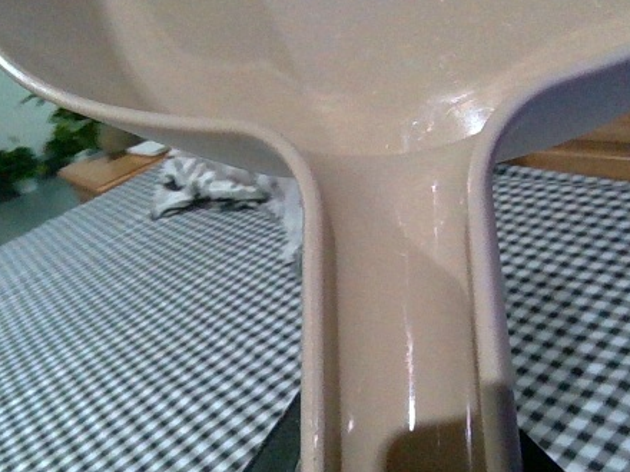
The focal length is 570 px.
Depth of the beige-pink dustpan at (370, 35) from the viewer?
Close to 175 millimetres.
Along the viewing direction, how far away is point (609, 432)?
Close to 421 millimetres.
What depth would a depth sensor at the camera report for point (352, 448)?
80 millimetres from the camera.
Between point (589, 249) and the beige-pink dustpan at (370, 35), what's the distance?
Around 561 millimetres, point to point.
